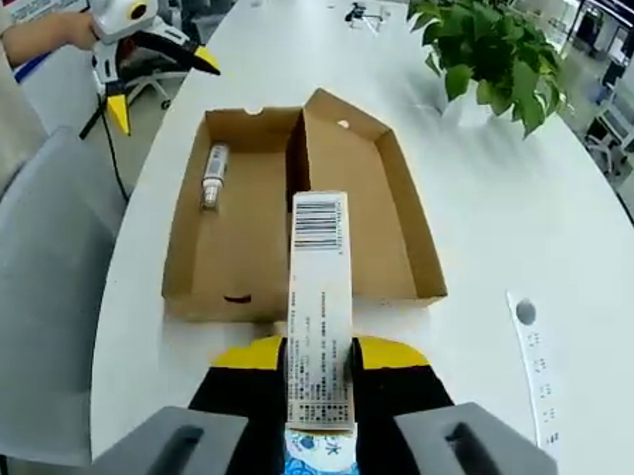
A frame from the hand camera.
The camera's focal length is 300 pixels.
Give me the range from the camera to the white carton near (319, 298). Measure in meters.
0.125 meters.
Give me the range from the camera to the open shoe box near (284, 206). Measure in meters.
0.428 meters.
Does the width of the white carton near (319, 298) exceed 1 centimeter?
Yep.
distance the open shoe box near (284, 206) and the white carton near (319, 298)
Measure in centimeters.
31.0 centimeters.
